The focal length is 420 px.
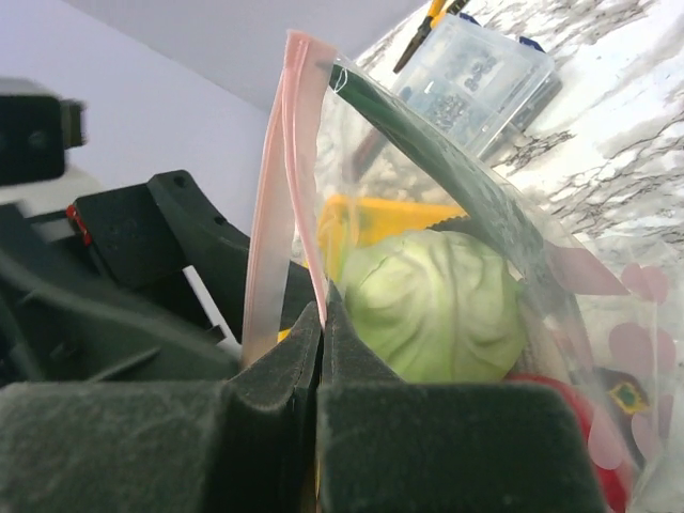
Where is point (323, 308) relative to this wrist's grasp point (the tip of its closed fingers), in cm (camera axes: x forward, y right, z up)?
(-1.9, -0.1, 0.4)

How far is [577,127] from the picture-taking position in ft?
1.319

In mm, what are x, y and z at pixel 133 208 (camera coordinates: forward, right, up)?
(208, -105, 25)

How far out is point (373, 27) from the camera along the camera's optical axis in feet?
2.320

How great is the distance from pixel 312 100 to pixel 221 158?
29.77 inches

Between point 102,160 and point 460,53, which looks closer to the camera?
point 460,53

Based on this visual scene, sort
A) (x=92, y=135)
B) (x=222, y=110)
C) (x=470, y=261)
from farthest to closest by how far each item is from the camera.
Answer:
(x=222, y=110) > (x=92, y=135) > (x=470, y=261)

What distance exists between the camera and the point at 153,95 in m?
0.771

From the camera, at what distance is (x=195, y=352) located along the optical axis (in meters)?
0.138

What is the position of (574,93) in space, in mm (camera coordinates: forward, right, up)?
(414, 229, 165)

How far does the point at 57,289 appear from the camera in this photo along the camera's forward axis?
15.0 cm

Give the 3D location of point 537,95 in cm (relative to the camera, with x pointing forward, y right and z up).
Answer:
(42.3, 19.5, 16.6)

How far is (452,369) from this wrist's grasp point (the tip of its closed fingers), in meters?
0.062

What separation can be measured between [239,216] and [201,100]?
245mm

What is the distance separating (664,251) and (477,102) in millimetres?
264

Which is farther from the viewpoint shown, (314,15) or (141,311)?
(314,15)

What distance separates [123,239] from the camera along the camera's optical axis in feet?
0.650

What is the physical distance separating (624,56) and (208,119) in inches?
27.72

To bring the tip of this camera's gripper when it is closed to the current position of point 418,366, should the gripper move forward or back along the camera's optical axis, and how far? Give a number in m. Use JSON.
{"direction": "forward", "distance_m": 0.024}

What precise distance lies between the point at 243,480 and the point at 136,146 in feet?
2.640

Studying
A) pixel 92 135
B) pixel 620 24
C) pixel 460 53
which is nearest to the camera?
pixel 620 24

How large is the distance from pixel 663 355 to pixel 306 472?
0.321 meters

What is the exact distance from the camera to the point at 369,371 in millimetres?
87

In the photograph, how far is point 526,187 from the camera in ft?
1.395

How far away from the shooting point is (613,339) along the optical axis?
0.288 m

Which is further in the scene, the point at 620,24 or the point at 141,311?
the point at 620,24

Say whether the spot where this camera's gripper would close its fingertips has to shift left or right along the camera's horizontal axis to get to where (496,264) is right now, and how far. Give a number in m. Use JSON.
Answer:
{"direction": "right", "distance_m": 0.075}
